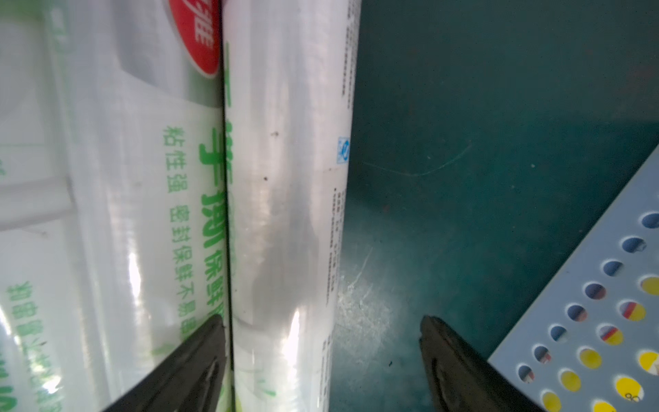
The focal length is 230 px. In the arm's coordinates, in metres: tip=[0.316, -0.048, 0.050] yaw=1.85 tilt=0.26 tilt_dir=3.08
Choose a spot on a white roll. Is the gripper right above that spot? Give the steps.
White roll: at (289, 40)
Going straight down, the gripper lands at: (327, 332)
Gap right in the image ≈ -0.011 m
Gap up in the image ≈ 0.098 m
Image right, in the arm's axes = (cos(yaw), sin(yaw)) = (cos(1.85), sin(1.85)) = (-0.276, 0.961)
Image up, in the arm's axes = (-sin(yaw), cos(yaw)) = (-0.961, -0.276)
Move = gap right × image right + gap up × image up = -0.011 × (-0.276, 0.961) + 0.098 × (-0.961, -0.276) = (-0.091, -0.038) m
New position = tip + move = (0.316, -0.048) + (-0.091, -0.038) = (0.225, -0.086) m
Length of the move = √((-0.091)² + (-0.038)²) = 0.099 m
Lined up (within 0.02 m)? 0.099 ≥ 0.02, so no
